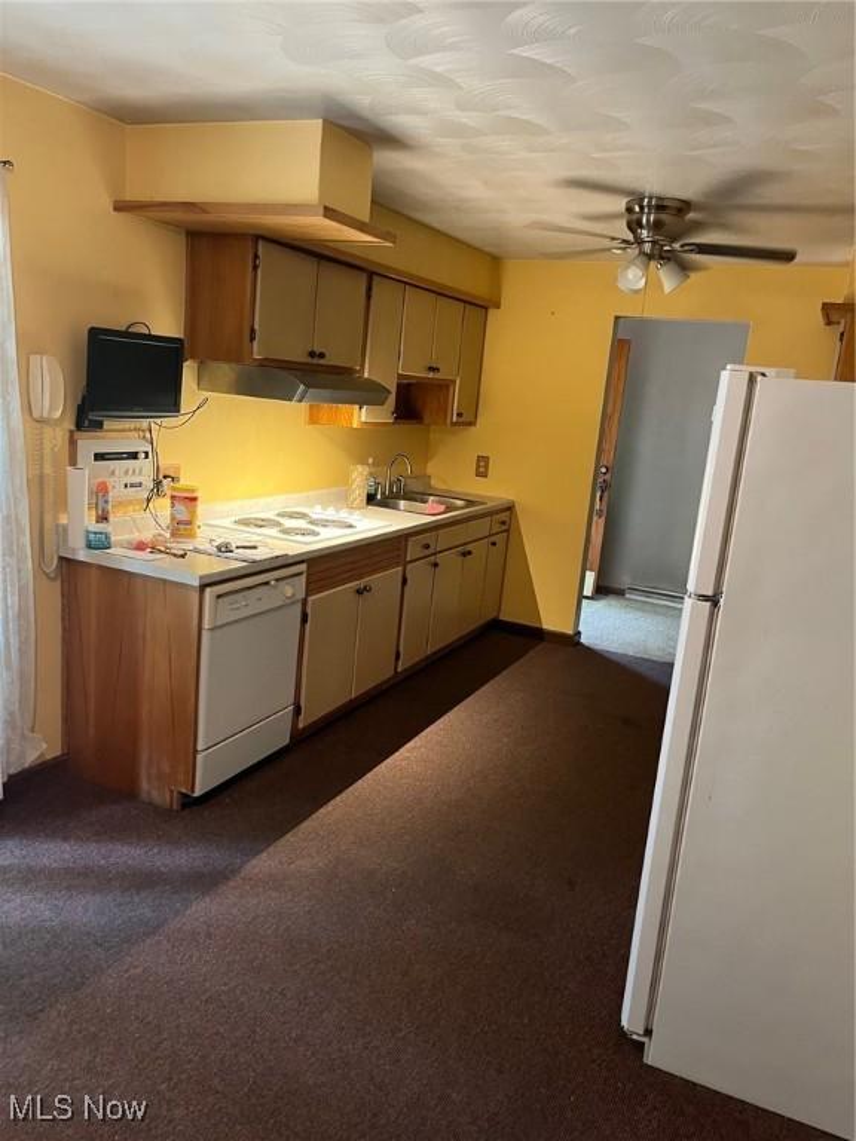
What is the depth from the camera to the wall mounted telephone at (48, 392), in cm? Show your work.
Edge pixels: (45, 354), (45, 422)
Actual size parallel to the image plane: about 23.4 cm
Size in the image = 422 - 354 = 68 px
Focal length: about 840 px
Depth = focal length * actual size / size in the image = 840 * 23.4 / 68 = 289.1 cm
